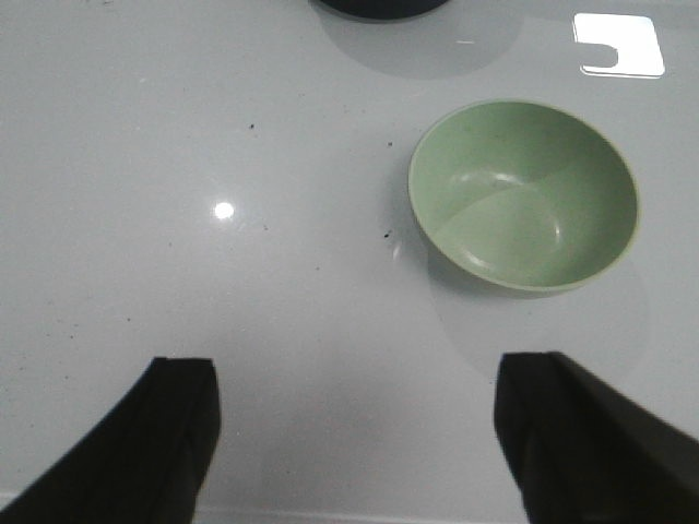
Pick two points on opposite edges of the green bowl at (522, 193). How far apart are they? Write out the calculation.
Real span ≈ 13.4 cm
Opposite edges: (412, 158), (634, 232)
Span in pixels = √((634 - 412)² + (232 - 158)²) = 234 px
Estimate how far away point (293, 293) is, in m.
0.350
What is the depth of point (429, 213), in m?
0.356
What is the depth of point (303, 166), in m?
0.396
